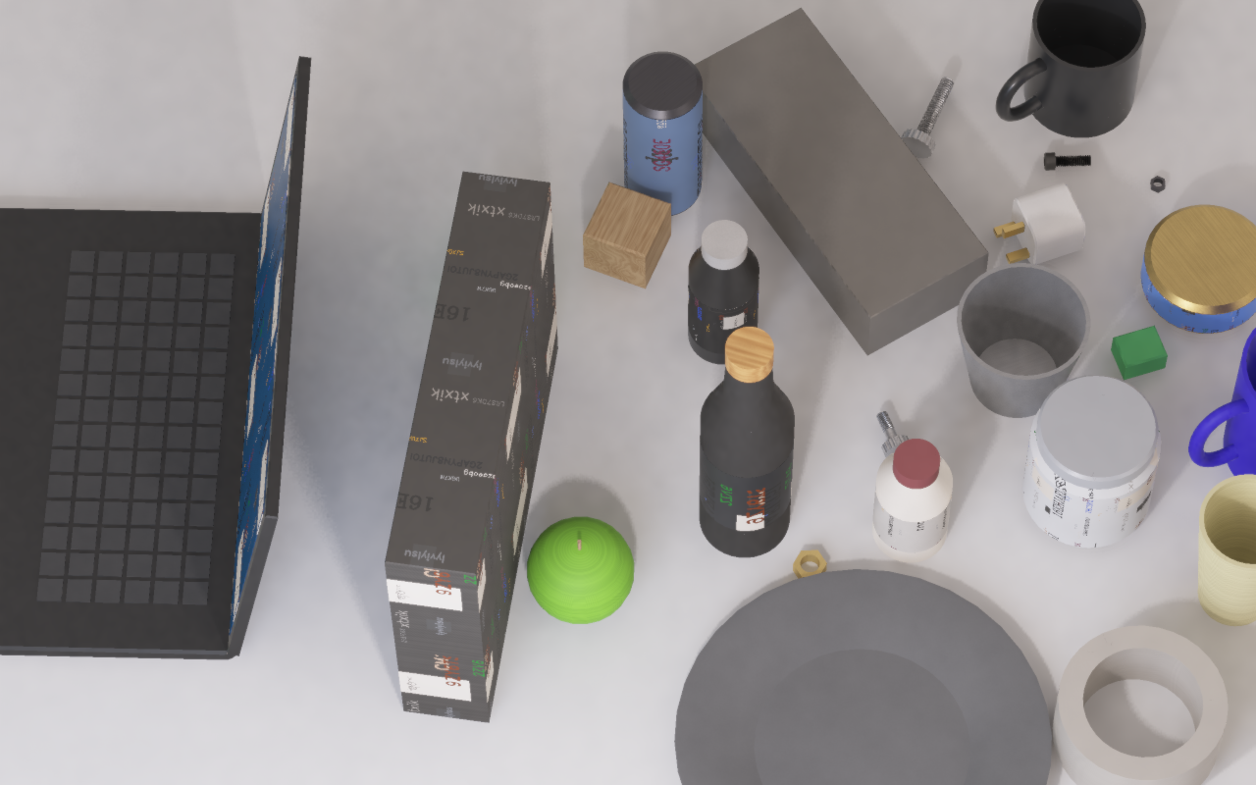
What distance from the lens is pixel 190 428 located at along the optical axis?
9.786 ft

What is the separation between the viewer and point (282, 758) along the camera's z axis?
113.51 inches

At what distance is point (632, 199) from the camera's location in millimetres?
3026

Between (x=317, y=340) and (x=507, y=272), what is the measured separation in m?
0.268

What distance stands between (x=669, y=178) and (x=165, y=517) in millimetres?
408

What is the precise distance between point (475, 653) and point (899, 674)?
11.40 inches

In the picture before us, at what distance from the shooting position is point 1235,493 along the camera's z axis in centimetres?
286.6

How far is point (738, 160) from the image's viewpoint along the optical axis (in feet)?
10.039

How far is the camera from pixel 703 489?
2901 millimetres

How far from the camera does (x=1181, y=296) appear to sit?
9.836 ft

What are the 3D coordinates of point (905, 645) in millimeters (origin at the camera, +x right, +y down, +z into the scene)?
(179, 164, 2910)

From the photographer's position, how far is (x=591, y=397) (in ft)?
9.861

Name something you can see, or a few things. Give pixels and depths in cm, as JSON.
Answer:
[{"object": "cup", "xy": [1020, 336], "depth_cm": 301.7}, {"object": "block", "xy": [627, 235], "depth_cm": 301.3}]

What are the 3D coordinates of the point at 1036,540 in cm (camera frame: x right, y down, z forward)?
(26.8, 9.7, 295.2)

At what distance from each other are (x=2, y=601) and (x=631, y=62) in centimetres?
58.6
